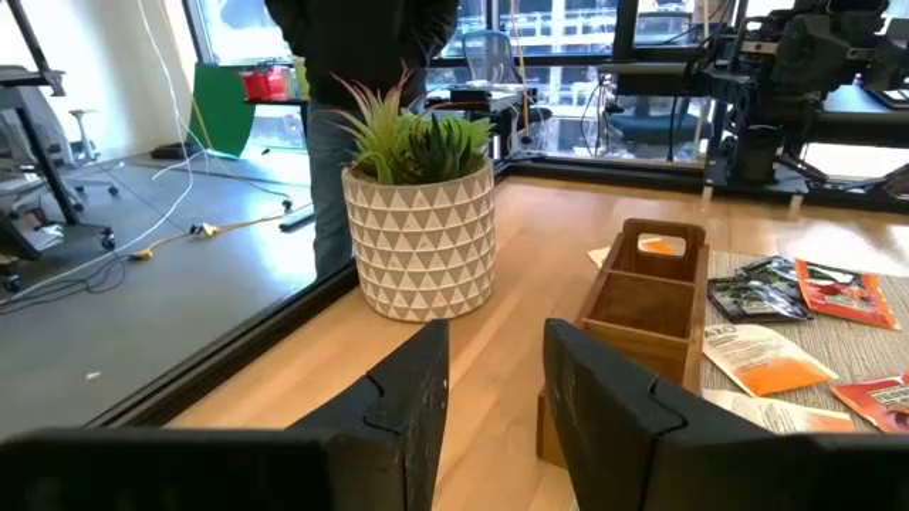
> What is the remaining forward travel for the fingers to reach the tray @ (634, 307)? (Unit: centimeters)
Estimated 22.0cm.
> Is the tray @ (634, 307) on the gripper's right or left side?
Right.
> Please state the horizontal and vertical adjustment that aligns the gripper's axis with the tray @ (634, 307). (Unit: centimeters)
Shift 12.2cm to the right and 9.7cm down.
